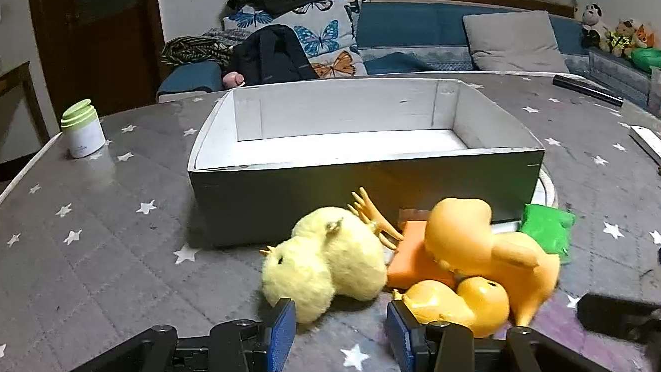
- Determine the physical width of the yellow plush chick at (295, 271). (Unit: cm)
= 4.2
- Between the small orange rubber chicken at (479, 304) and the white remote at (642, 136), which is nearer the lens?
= small orange rubber chicken
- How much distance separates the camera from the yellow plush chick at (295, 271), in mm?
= 210
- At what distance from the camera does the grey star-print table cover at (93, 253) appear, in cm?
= 28.7
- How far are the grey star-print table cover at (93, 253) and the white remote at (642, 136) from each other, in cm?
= 72.8
